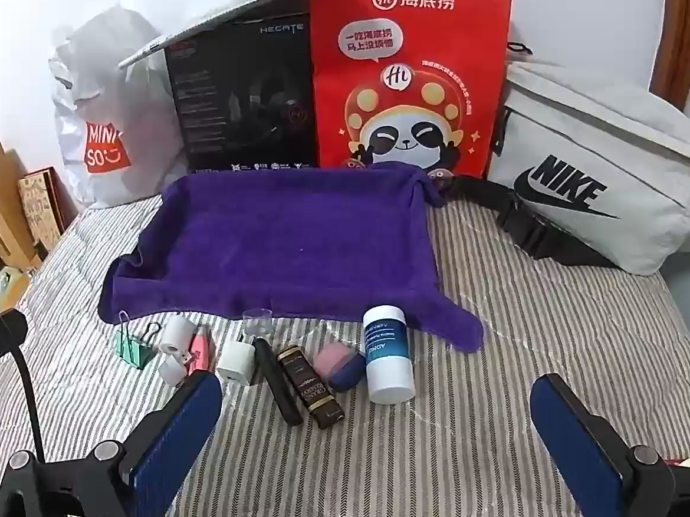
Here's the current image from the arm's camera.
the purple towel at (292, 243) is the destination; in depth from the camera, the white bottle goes farther
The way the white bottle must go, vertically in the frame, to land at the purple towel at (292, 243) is up.
